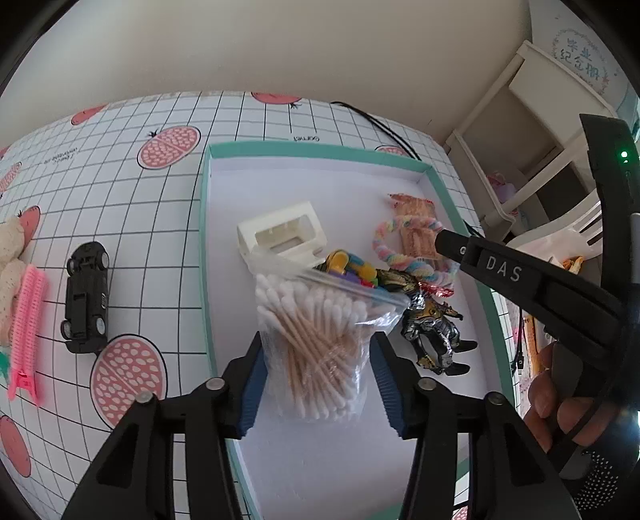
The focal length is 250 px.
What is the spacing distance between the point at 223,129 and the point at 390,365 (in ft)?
0.846

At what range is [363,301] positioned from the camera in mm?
122

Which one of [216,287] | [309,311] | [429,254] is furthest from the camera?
[429,254]

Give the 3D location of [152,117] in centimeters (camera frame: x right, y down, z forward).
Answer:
(-19.4, -18.3, 19.2)

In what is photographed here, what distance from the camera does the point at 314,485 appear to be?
11.7cm

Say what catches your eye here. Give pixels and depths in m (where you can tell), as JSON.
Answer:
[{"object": "pink comb", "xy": [26, 328]}, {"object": "grid-patterned tablecloth", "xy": [120, 200], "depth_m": 0.151}, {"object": "black toy car", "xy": [86, 296]}, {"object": "teal-rimmed tray", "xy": [204, 248], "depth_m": 0.135}]

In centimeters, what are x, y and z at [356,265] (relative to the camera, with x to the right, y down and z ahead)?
(2.2, -0.6, 14.5)

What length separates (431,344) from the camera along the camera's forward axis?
16.1cm

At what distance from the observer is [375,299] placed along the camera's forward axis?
0.403 feet

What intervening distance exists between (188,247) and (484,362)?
10.84 inches

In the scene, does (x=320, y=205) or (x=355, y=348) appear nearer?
(x=355, y=348)

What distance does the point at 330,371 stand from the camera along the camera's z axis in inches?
4.59

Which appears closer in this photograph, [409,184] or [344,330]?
[344,330]

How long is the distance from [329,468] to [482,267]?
0.148 metres

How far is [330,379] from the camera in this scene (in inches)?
4.59

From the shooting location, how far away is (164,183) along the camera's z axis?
16.9 cm

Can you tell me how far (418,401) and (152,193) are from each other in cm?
22.4

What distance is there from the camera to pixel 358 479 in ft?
0.410
